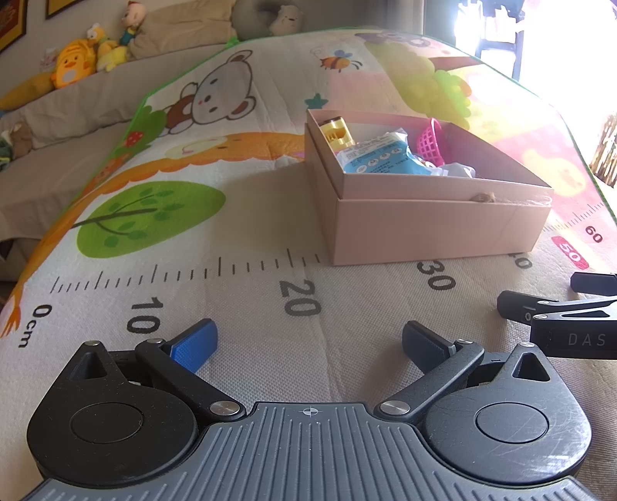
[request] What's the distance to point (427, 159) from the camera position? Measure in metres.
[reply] 0.297
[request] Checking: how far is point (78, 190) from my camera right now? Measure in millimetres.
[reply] 545
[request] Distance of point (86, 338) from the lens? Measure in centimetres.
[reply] 13.7
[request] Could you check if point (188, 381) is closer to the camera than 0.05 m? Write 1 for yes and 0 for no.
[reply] 0
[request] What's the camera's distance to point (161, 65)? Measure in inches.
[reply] 34.4
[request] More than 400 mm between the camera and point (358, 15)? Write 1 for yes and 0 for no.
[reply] 1
